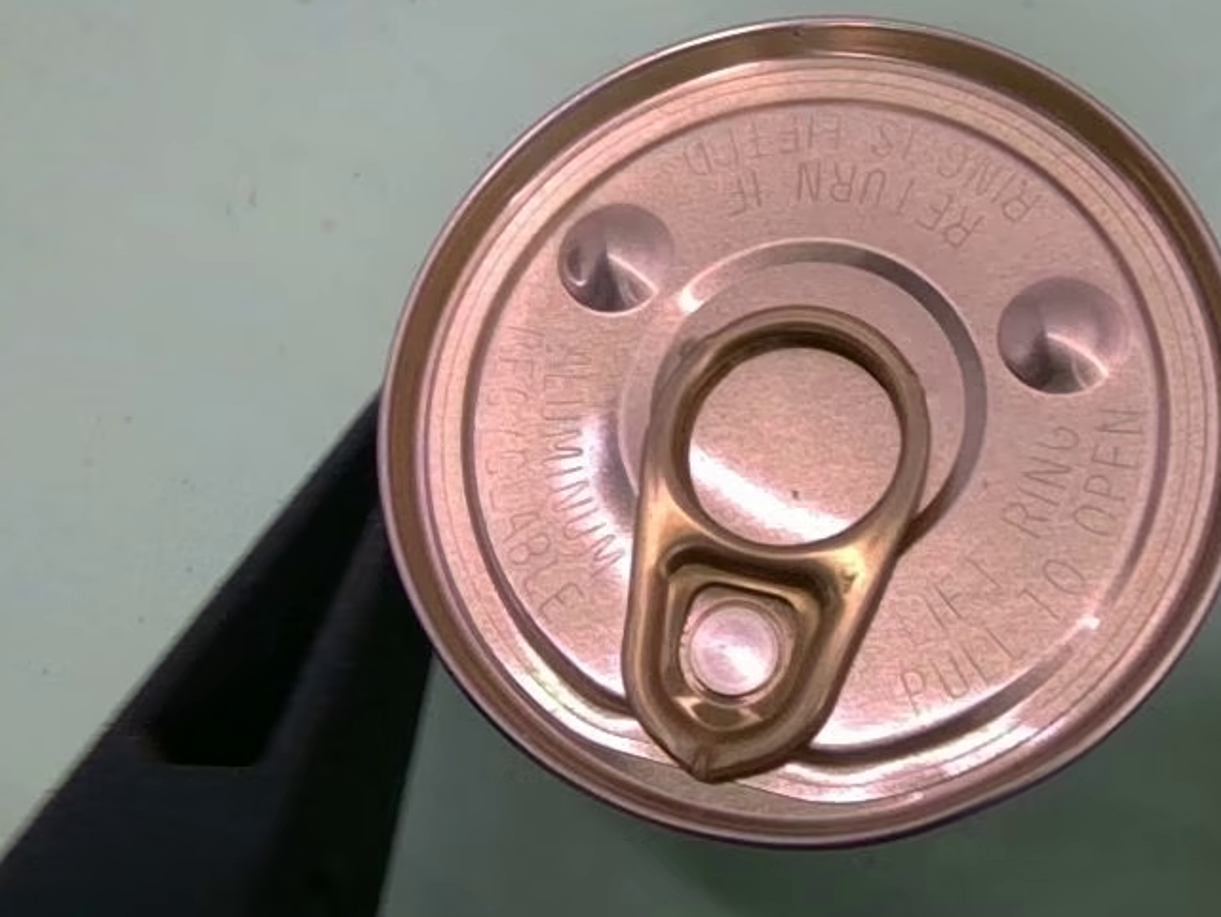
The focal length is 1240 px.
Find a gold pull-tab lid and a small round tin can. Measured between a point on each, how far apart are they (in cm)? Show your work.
Gold pull-tab lid: pixel (731, 733), depth: about 7.9 cm
Small round tin can: pixel (814, 419), depth: about 8.5 cm
Difference in the image plane: about 2.1 cm
Depth difference = 8.5 - 7.9 = 0.6 cm
Straight-line distance = sqrt(difference in the image plane^2 + depth difference^2) = sqrt(2.1^2 + 0.6^2) = 2.2 cm
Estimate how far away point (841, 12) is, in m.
0.13
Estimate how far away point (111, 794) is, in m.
0.07
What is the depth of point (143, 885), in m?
0.07
